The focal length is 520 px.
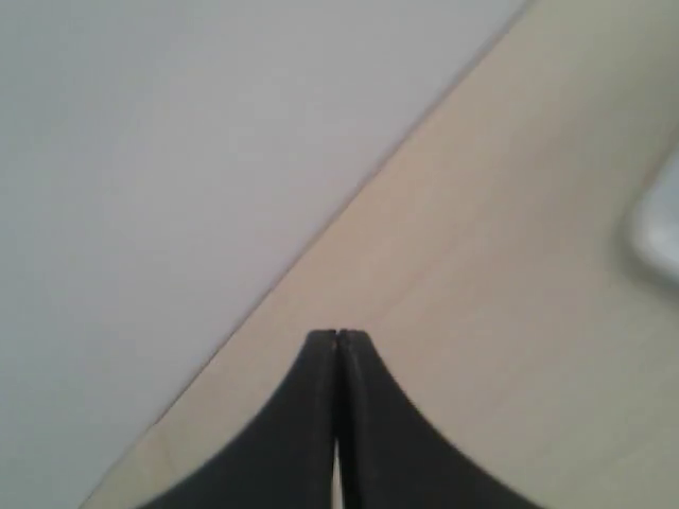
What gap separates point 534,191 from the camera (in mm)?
398

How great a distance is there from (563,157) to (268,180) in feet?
0.72

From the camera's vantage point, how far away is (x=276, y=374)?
20.90 inches

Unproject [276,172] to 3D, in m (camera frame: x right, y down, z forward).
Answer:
(-0.047, -0.045, 0.400)

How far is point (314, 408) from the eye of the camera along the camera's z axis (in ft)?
0.27

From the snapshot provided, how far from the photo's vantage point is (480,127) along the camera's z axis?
43.1 centimetres

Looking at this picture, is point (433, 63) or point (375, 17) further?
point (433, 63)

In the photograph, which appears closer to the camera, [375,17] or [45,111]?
[45,111]

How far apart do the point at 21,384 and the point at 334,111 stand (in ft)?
1.16

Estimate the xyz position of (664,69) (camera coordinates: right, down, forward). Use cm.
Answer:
(22.0, -10.9, 35.5)

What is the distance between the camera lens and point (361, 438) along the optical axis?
7.6cm

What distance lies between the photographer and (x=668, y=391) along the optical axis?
33.4 centimetres

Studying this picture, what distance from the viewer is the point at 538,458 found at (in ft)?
1.23

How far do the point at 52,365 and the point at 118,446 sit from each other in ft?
0.78

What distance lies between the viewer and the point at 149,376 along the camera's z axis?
55.0 cm

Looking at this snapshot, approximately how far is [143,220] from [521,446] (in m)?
0.32

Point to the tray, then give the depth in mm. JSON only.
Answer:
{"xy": [658, 227], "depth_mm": 345}

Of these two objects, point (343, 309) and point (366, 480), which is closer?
point (366, 480)
